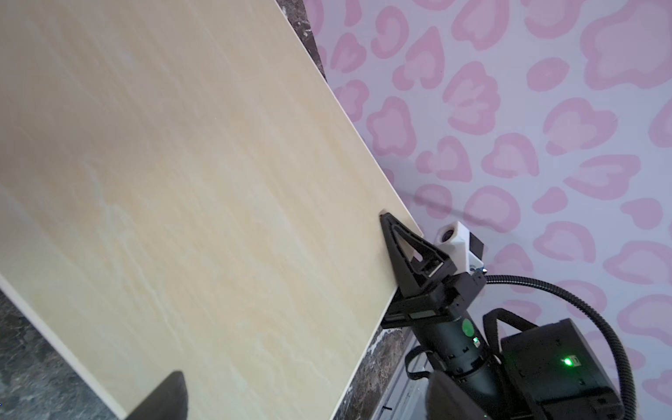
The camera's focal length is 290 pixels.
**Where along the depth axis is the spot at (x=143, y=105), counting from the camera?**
169 mm.

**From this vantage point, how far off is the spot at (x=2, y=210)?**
109 mm.

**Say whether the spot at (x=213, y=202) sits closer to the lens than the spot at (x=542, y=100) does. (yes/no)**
Yes.

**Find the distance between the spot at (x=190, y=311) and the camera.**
156 mm.

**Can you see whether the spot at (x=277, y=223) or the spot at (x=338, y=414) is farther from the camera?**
The spot at (x=338, y=414).

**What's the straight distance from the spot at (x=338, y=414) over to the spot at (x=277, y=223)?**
294 mm.

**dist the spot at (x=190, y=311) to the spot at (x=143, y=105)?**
119 mm.

